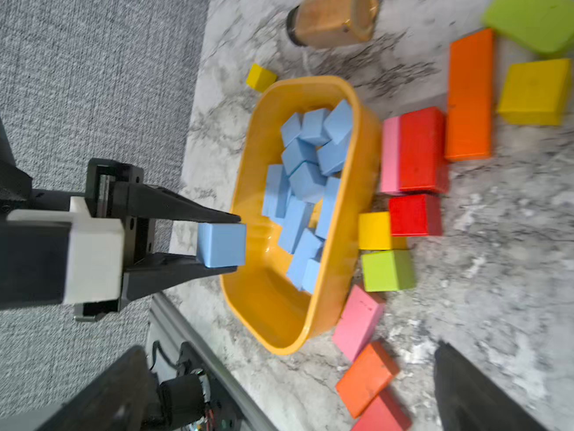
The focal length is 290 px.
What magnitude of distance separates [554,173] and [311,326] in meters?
0.203

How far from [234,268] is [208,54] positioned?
0.572 m

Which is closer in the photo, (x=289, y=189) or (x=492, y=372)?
(x=492, y=372)

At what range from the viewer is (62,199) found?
0.209m

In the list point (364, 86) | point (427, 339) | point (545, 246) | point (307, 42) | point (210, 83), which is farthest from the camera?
point (210, 83)

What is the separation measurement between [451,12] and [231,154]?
1.232ft

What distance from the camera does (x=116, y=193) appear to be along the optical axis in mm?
190

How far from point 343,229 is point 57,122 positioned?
646mm

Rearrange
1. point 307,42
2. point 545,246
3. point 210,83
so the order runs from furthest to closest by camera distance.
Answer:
point 210,83
point 307,42
point 545,246

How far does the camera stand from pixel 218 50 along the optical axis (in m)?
0.604

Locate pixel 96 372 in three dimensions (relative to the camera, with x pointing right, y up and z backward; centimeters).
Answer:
(-44.2, -33.7, -71.1)

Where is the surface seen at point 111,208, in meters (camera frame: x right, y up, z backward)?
(-0.113, 0.005, -0.190)

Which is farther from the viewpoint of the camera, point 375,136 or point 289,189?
point 289,189

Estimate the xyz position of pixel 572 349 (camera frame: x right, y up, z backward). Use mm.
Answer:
(173, -75, -180)

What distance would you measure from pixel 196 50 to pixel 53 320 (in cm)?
66.4

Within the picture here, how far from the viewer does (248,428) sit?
0.414 metres

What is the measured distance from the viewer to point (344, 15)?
11.22 inches

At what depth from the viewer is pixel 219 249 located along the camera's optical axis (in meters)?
0.218

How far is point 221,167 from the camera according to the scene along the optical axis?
549 millimetres

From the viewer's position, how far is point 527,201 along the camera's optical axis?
0.200 metres

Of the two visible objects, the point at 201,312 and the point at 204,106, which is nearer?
the point at 201,312

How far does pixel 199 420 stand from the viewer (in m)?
0.484

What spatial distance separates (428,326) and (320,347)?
5.00 inches
